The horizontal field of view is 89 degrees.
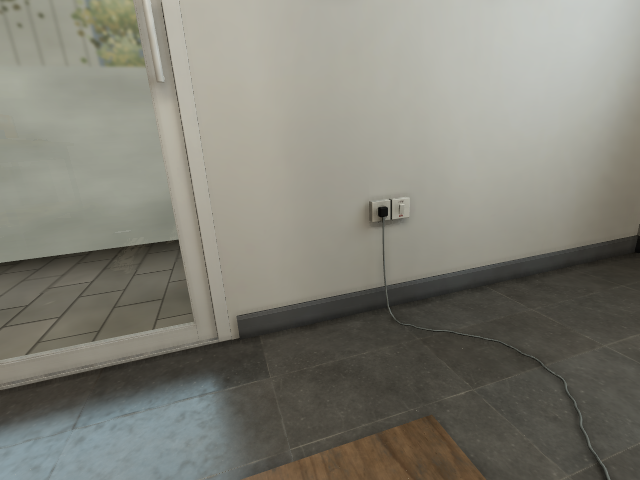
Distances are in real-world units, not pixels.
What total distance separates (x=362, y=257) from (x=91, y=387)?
1.069 meters

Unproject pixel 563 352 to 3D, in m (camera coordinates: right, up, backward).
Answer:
(0.828, -0.383, -1.103)

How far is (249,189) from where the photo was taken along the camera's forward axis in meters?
1.164

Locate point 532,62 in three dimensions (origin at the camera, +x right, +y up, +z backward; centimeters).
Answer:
(91.3, 76.2, -139.2)

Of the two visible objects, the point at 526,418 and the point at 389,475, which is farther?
the point at 526,418

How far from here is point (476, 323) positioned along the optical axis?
130.2cm

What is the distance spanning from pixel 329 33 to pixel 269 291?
3.146 ft

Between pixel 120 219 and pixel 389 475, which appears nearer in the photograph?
pixel 389 475

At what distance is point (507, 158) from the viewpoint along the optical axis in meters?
1.482

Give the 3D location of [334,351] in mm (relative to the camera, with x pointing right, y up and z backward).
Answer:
(53, -406, -1181)

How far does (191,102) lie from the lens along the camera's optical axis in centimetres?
103.8

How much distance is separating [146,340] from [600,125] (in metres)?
2.275

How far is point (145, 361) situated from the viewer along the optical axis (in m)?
1.189

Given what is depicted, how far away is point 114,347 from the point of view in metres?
1.171

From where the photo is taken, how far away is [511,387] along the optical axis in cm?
96.5

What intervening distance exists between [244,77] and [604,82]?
5.533 ft

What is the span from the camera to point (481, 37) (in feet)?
4.231

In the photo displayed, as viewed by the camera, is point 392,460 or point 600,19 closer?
point 392,460

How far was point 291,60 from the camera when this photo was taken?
1.097 metres

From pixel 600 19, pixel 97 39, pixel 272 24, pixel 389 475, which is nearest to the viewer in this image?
pixel 389 475

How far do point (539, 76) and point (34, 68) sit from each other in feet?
10.082

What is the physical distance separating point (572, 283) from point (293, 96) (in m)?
1.577

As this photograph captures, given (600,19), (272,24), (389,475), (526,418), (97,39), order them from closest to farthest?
(389,475), (526,418), (272,24), (600,19), (97,39)
